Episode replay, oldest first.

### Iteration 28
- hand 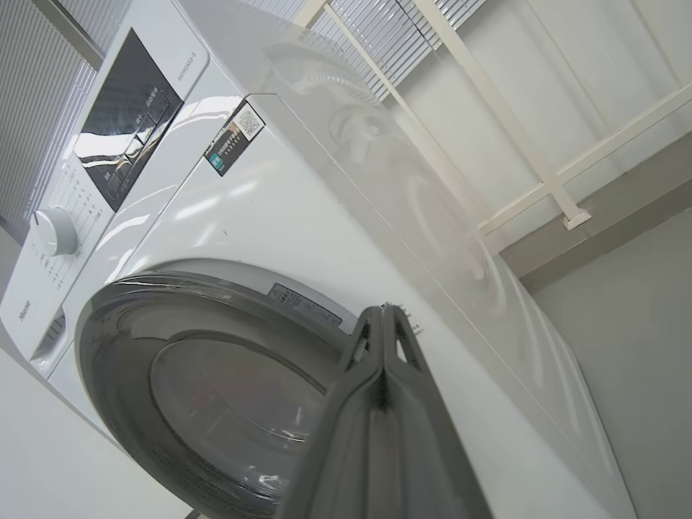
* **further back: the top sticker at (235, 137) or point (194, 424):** Point (194, 424)
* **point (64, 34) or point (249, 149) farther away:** Point (64, 34)

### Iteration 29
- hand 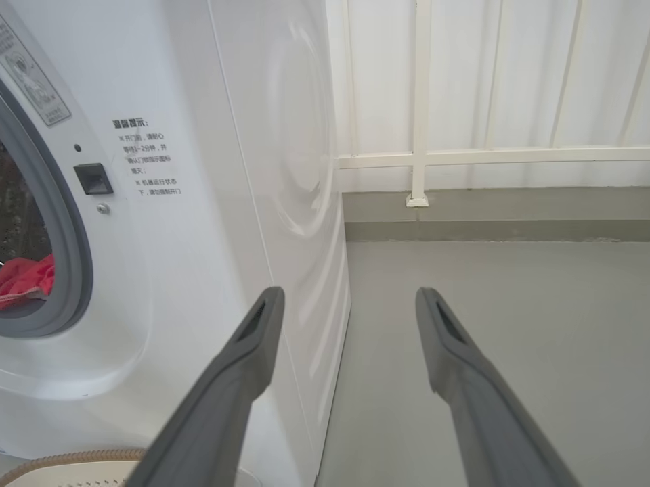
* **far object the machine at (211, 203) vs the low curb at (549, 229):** The low curb
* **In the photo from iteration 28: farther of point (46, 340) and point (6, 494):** Point (6, 494)
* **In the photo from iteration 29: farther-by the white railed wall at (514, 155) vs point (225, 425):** 101 cm
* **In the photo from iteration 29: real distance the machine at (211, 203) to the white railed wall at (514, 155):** 113 cm
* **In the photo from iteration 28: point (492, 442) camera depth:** 36 cm
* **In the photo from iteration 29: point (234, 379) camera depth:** 7 cm
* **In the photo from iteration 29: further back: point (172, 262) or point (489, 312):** Point (489, 312)
